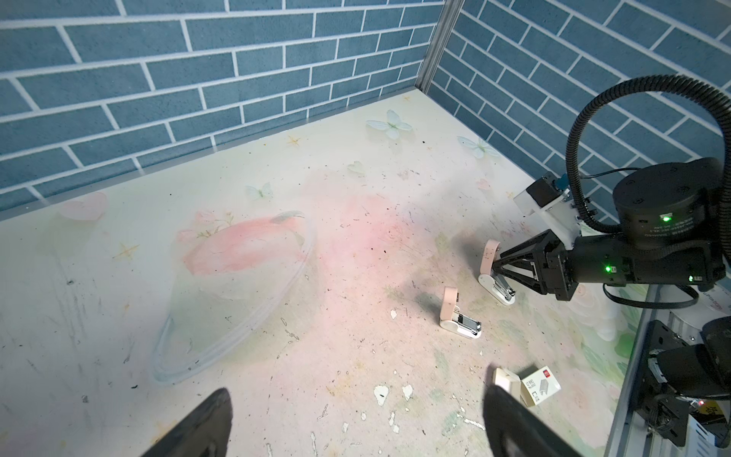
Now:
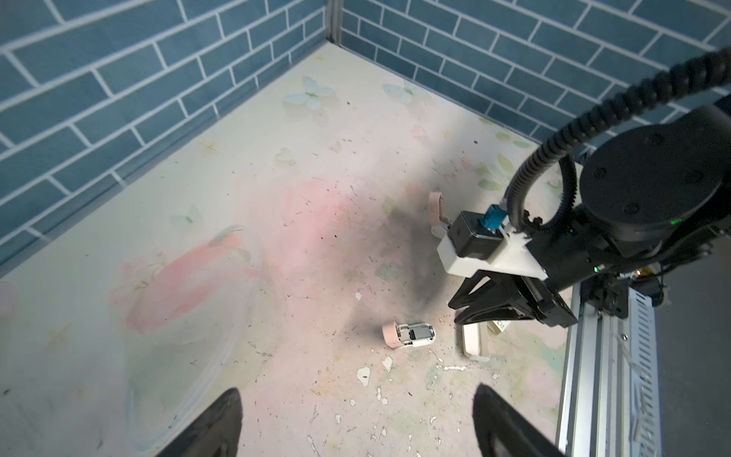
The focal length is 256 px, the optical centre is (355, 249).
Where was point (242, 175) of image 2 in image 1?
[315, 172]
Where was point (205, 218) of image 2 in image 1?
[275, 197]
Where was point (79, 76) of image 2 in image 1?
[221, 53]
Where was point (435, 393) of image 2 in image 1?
[450, 443]
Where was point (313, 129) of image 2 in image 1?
[387, 154]
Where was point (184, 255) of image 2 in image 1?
[248, 221]
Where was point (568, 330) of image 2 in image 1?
[609, 434]
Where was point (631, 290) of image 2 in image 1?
[691, 418]
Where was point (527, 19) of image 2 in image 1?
[616, 114]
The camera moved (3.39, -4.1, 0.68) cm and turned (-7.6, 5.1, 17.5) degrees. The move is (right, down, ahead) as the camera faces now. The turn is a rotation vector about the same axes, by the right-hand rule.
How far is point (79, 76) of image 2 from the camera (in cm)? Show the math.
Match in image 1: (221, 53)
Lens distortion: small, but non-square pixels can throw off triangulation
Depth ~ 32.9 cm
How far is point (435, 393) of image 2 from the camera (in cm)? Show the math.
Match in image 1: (450, 443)
Lens distortion: small, but non-square pixels can throw off triangulation
Depth ~ 33.2 cm
